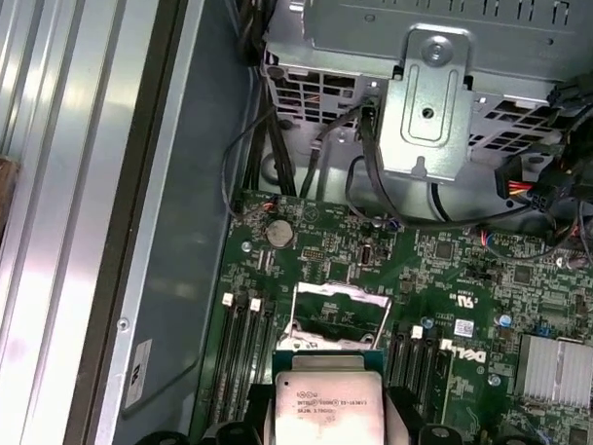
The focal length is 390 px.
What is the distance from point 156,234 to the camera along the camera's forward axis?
0.492 feet

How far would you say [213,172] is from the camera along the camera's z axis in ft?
0.806

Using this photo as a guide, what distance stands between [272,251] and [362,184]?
90 millimetres

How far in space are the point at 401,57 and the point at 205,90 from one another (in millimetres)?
111

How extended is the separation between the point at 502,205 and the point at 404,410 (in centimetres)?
22.6

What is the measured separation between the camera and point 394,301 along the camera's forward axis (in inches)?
11.22

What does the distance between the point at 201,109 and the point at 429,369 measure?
22.9 centimetres

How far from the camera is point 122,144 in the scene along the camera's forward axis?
0.337m

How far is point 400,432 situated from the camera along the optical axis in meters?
0.127

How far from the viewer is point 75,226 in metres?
0.331

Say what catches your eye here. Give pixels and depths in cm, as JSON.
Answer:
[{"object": "green board", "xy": [447, 285], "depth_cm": 28.4}]

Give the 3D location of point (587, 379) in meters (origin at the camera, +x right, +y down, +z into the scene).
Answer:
(0.201, 0.108, 0.265)

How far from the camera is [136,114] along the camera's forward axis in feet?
0.499

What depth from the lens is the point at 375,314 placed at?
0.933ft

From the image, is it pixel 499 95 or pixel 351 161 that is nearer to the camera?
pixel 499 95

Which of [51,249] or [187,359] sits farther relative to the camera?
[51,249]

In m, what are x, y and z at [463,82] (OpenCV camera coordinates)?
(0.093, -0.078, 0.217)

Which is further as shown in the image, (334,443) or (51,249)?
(51,249)
